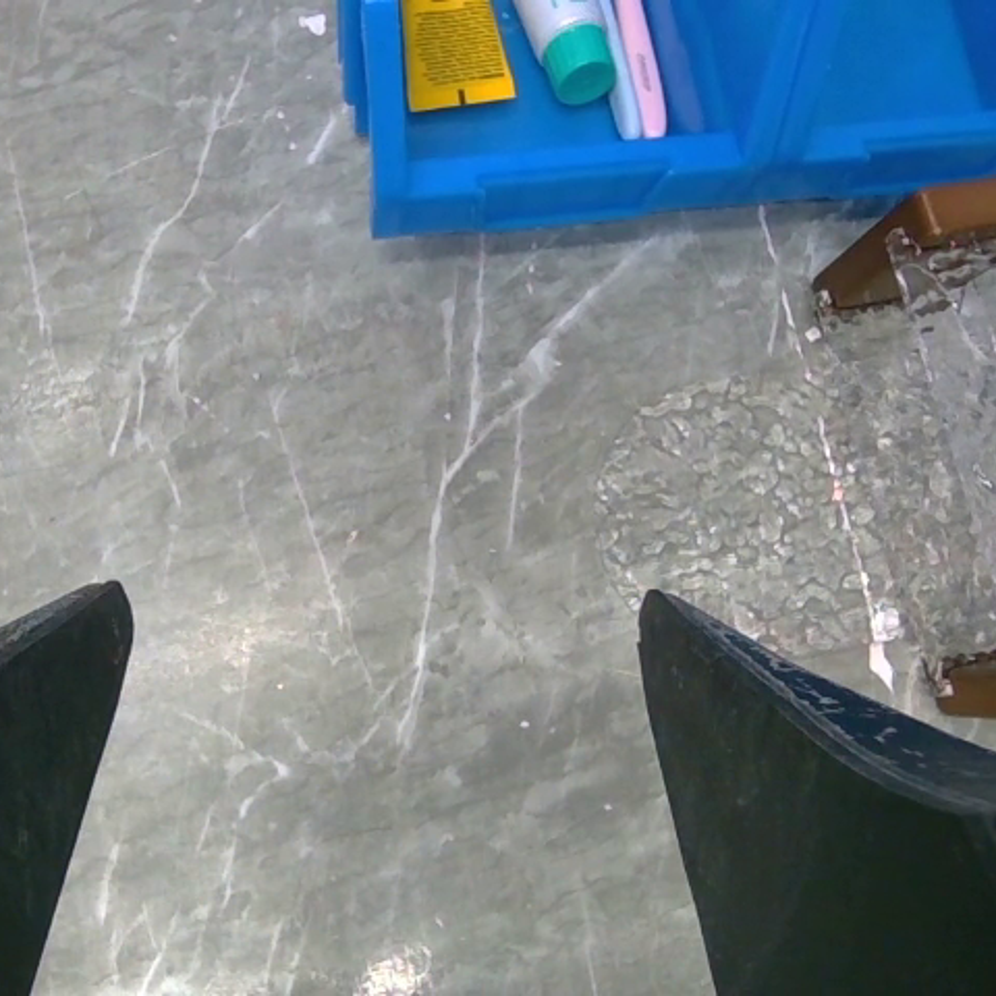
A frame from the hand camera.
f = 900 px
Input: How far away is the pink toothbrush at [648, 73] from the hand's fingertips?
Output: 0.328 m
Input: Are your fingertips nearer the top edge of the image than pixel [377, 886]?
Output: yes
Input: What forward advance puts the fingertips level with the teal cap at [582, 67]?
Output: 0.294 m
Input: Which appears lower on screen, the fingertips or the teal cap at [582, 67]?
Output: the fingertips
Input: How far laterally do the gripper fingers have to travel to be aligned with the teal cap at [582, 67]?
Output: right: 0.072 m
